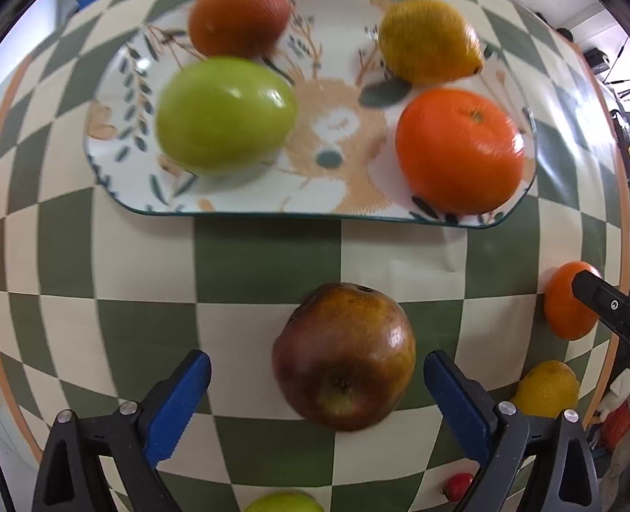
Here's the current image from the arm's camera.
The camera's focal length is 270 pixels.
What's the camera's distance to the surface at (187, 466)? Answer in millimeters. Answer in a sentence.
Looking through the camera, the surface at (187, 466) is about 133 millimeters away.
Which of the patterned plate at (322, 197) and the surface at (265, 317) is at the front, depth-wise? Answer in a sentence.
Of the patterned plate at (322, 197) and the surface at (265, 317), the camera is closer to the patterned plate at (322, 197).
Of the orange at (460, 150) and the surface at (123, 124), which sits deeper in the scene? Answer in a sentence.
Between the orange at (460, 150) and the surface at (123, 124), the object deeper in the scene is the surface at (123, 124).
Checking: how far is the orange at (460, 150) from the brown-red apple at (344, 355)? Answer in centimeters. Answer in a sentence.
The distance separating the orange at (460, 150) and the brown-red apple at (344, 355) is roughly 8.6 centimeters.
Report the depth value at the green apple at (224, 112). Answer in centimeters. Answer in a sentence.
Relative to the camera, the green apple at (224, 112) sits at a depth of 7.9 centimeters.
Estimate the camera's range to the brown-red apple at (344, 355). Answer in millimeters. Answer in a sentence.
In this image, the depth of the brown-red apple at (344, 355) is roughly 84 millimeters.
